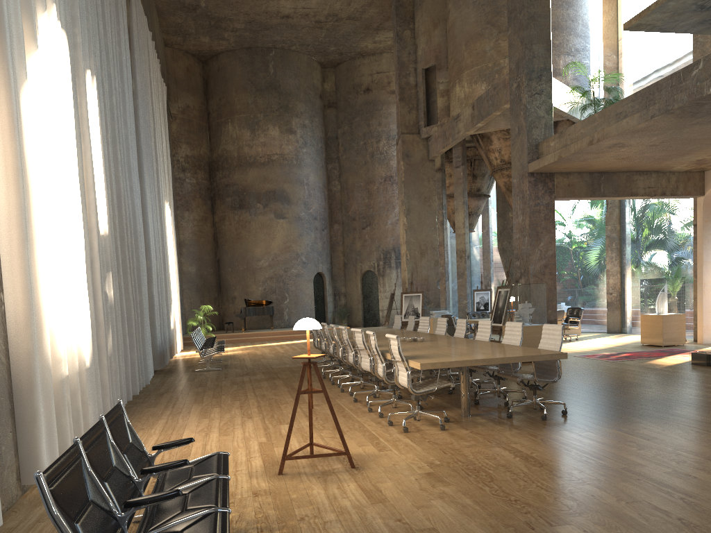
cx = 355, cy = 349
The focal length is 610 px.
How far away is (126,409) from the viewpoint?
879 centimetres

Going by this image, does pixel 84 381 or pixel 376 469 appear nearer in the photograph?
pixel 376 469

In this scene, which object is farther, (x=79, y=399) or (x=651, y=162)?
(x=651, y=162)

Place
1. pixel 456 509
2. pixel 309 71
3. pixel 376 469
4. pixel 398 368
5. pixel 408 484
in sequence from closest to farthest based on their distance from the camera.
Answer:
pixel 456 509 → pixel 408 484 → pixel 376 469 → pixel 398 368 → pixel 309 71

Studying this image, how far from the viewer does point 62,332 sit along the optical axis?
5427mm

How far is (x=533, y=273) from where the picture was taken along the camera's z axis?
12868 millimetres

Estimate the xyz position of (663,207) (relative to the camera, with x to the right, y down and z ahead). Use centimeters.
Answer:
(1805, -831, 3576)

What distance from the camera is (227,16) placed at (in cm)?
2153

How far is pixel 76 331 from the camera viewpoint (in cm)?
618

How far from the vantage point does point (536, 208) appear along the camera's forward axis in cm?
1278

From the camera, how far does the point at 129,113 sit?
11.0 metres

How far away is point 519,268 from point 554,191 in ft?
5.72

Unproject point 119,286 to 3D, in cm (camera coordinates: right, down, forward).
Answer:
(-341, -90, 881)

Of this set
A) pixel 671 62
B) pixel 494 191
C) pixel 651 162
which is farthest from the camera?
pixel 494 191

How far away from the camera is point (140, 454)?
395cm

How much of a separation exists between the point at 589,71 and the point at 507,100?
3.72 metres

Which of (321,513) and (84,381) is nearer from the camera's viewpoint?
(321,513)

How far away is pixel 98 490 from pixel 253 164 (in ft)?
76.8

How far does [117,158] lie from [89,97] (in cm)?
163

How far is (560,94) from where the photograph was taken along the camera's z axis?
1463 centimetres

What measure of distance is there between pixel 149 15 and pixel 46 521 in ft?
60.3

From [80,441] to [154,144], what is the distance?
14.3m

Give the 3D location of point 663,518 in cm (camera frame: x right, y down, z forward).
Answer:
(188, 103, 372)
